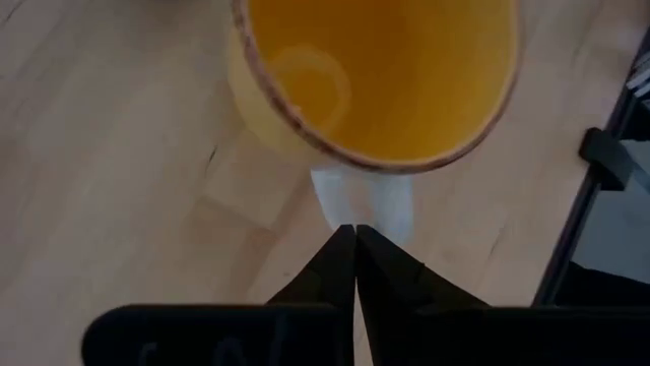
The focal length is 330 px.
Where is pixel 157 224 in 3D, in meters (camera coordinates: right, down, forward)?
(-0.082, 0.018, 0.159)

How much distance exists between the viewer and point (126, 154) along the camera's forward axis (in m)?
0.154

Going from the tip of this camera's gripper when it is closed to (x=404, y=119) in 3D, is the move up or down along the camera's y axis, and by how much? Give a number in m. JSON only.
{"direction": "up", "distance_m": 0.046}

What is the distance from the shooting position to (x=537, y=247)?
0.799ft

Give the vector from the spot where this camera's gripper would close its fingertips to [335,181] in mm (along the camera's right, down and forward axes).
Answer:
(-5, -22, 79)

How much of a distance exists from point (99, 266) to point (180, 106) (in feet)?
0.277

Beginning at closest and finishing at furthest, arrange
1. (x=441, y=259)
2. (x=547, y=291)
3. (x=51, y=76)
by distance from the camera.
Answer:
(x=51, y=76) → (x=441, y=259) → (x=547, y=291)

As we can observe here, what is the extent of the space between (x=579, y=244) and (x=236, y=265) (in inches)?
10.29

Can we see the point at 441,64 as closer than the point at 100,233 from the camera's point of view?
Yes

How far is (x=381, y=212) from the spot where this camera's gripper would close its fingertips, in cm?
9.2

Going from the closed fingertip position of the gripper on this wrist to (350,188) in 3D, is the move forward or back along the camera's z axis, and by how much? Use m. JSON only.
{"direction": "forward", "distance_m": 0.082}

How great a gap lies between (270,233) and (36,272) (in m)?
0.104

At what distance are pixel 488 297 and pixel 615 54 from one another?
0.231 metres

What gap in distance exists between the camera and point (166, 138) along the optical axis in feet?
0.524

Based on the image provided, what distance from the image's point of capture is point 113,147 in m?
0.152

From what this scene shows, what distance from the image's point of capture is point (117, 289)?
15.3cm

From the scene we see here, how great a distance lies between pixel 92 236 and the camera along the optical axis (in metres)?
0.150

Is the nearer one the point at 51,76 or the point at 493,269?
the point at 51,76

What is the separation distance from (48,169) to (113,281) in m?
0.058

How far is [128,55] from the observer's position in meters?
0.154

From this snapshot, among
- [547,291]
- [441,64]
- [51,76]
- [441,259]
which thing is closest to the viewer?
[441,64]

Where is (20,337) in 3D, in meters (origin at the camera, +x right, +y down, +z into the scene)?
(-0.133, 0.065, 0.142)

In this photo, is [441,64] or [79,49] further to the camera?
[79,49]

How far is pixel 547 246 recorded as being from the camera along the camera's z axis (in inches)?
9.72

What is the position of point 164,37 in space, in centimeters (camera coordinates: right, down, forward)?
(-7.9, -7.3, 15.9)

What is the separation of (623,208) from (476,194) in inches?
6.18

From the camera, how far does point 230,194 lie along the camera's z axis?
17.0 centimetres
